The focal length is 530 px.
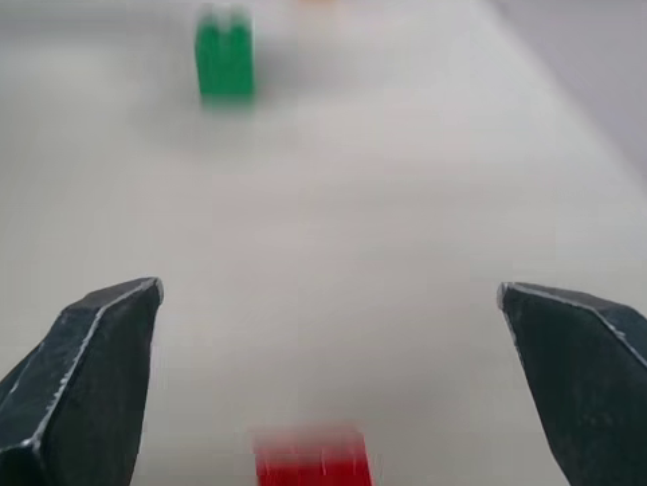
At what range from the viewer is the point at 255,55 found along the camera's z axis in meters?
0.30

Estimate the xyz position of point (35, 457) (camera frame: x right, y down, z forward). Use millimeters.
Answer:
(-31, 23, 55)

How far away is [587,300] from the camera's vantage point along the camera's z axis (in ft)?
0.28

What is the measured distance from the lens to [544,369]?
9.1cm

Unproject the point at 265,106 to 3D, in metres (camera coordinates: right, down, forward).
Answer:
(-0.030, -0.070, 0.273)

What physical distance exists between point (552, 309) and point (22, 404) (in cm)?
7.8

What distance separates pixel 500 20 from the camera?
353 millimetres

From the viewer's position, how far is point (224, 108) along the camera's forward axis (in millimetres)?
270

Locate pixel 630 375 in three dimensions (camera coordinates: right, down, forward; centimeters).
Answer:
(3.9, 1.7, 7.0)

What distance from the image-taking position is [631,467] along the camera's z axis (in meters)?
0.07

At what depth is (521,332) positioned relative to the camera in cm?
9.8

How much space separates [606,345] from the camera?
0.246 ft

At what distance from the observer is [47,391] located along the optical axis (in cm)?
6.0
